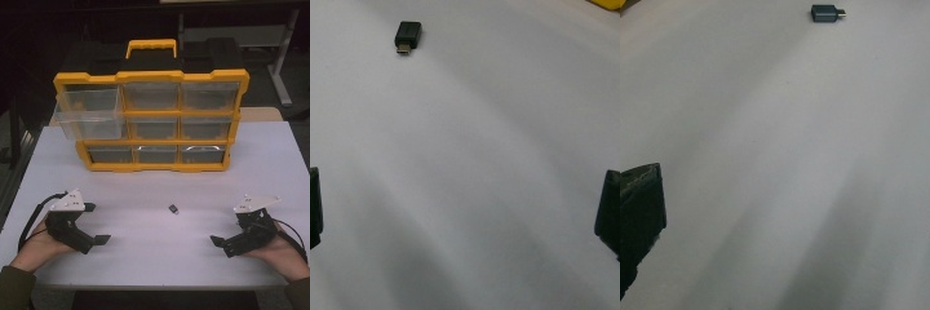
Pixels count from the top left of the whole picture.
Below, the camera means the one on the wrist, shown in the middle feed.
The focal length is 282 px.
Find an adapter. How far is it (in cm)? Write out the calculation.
Location: (407, 35)
Edges: (396, 35), (419, 40)
Apparent size = sqrt((419 - 396)**2 + (40 - 35)**2) = 24 px
Real size ~ 1.5 cm
Depth = focal length * real size / apparent size = 282 * 1.5 / 24 = 17.6 cm
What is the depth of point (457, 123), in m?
0.155
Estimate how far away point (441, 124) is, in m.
0.155
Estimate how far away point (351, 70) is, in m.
0.180
